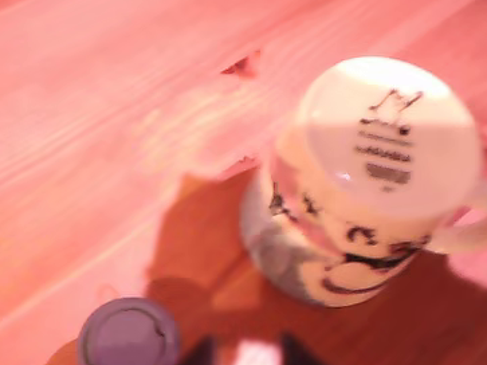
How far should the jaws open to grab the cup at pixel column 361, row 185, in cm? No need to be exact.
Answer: My estimate is 11 centimetres.
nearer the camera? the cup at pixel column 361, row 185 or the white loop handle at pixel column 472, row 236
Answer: That's the cup.
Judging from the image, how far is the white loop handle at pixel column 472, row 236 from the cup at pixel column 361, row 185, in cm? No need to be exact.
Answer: Straight line: 7 centimetres.
